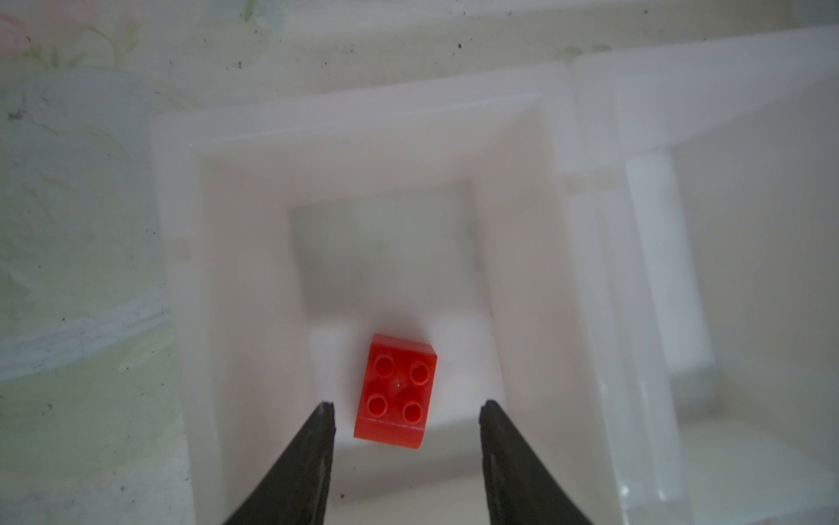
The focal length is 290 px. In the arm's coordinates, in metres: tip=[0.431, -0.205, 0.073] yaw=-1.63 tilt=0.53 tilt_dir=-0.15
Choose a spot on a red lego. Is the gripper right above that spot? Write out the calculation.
Red lego: at (391, 416)
Going straight down, the gripper lands at: (406, 378)
Gap right in the image ≈ -0.006 m
Gap up in the image ≈ -0.016 m
Image right, in the arm's axes = (cos(yaw), sin(yaw)) = (cos(-1.63), sin(-1.63)) = (-0.059, -0.998)
Image up, in the arm's axes = (-sin(yaw), cos(yaw)) = (0.998, -0.059)
Move = gap right * image right + gap up * image up = -0.006 * (-0.059, -0.998) + (-0.016) * (0.998, -0.059) = (-0.016, 0.007) m
Goal = tip + move = (0.431, -0.205) + (-0.016, 0.007) = (0.415, -0.198) m
Length of the move = sqrt((-0.016)^2 + 0.007^2) = 0.017 m
Lined up (within 0.02 m)? 0.017 < 0.02, so yes
